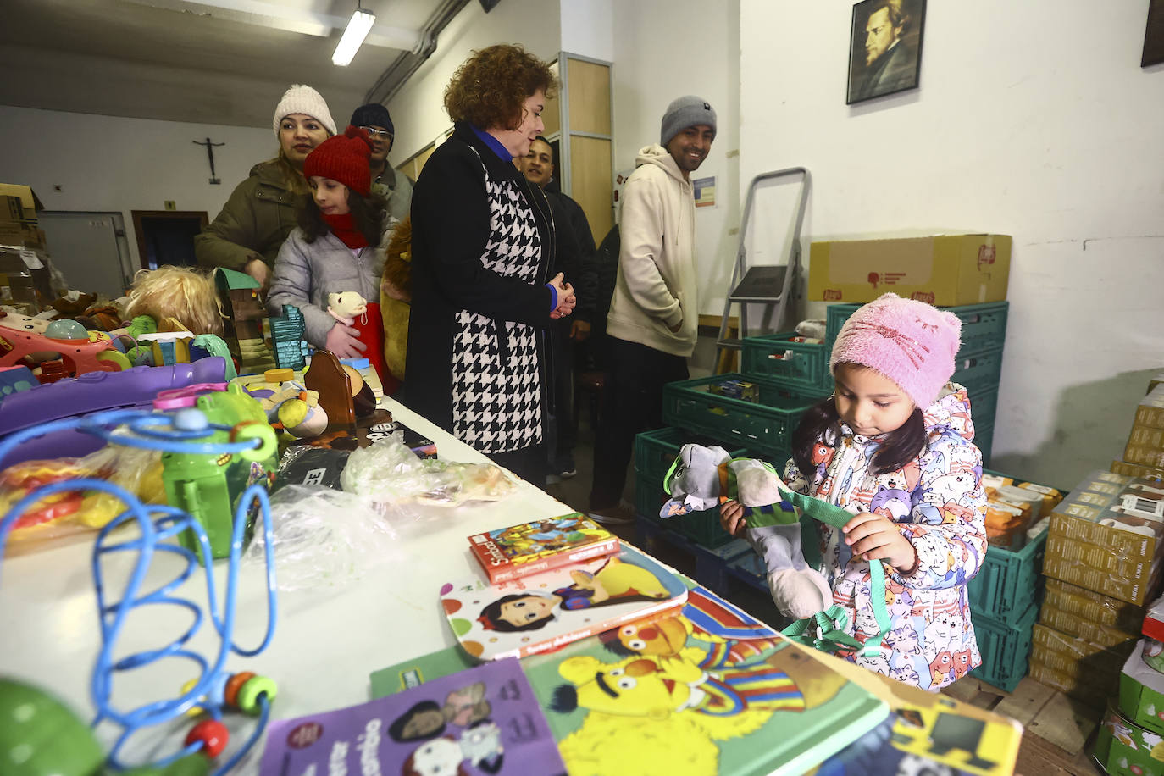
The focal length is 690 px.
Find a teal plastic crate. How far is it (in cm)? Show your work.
Position in the image: (971, 318)
Edge pixels: (827, 323), (1006, 324)
Span in the image = √((1006 − 827)² + (324 − 323)²) = 179 px
Real span ≈ 57.2 cm
Distance = focal length × real span / span in the image = 690 × 57.2 / 179 = 220.5 cm
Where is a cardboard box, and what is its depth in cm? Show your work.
Position in the image: (912, 268)
Edge pixels: (810, 271), (1008, 267)
Span in the image = √((1008 − 810)² + (271 − 267)²) = 198 px
Real span ≈ 63.4 cm
Distance = focal length × real span / span in the image = 690 × 63.4 / 198 = 220.9 cm
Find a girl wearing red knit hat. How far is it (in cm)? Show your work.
Position in the image: (336, 250)
Edge pixels: (335, 352), (348, 127)
Span in the image = √((348 − 335)² + (352 − 127)²) = 225 px
Real span ≈ 65.1 cm
Distance = focal length × real span / span in the image = 690 × 65.1 / 225 = 199.6 cm
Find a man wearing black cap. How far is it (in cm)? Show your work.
Position in the image: (652, 293)
Edge pixels: (610, 520), (690, 94)
Span in the image = √((690 − 610)² + (520 − 94)²) = 433 px
Real span ≈ 170.5 cm
Distance = focal length × real span / span in the image = 690 × 170.5 / 433 = 271.7 cm
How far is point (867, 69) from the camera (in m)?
2.566
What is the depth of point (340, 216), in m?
1.997
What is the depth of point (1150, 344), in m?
2.031
